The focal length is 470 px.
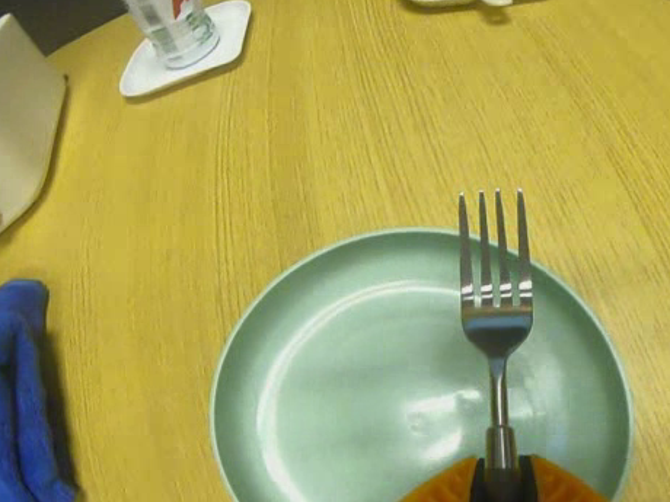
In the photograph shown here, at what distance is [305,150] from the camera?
31.0 cm

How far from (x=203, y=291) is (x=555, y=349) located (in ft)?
0.661

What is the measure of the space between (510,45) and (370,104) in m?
0.127

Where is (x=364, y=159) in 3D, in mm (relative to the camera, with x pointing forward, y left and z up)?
(293, -17, 66)

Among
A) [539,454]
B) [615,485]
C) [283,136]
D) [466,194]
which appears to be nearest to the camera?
[615,485]

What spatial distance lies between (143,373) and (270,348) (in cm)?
9.9

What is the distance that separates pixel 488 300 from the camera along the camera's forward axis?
0.142m

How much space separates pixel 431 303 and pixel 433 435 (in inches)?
2.90

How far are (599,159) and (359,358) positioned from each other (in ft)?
0.645

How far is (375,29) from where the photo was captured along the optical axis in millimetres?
365

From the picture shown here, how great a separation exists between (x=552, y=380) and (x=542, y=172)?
0.142m

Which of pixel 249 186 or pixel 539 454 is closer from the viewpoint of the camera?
pixel 539 454

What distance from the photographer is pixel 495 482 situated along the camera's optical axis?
0.374ft

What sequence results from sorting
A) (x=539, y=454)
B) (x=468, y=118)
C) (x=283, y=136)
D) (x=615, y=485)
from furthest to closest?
(x=283, y=136) > (x=468, y=118) > (x=539, y=454) > (x=615, y=485)

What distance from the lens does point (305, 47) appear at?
37.3cm

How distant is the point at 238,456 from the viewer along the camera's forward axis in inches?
8.17

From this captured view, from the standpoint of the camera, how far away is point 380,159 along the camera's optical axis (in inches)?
11.41

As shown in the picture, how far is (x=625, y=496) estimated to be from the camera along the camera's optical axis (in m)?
0.160

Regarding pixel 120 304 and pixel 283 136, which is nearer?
pixel 120 304

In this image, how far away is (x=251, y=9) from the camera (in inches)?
16.32

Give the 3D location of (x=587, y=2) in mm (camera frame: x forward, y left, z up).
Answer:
(338, -209, 280)

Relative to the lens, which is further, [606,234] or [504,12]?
[504,12]

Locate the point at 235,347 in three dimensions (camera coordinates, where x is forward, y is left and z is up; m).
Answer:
(0.225, 0.052, -0.052)
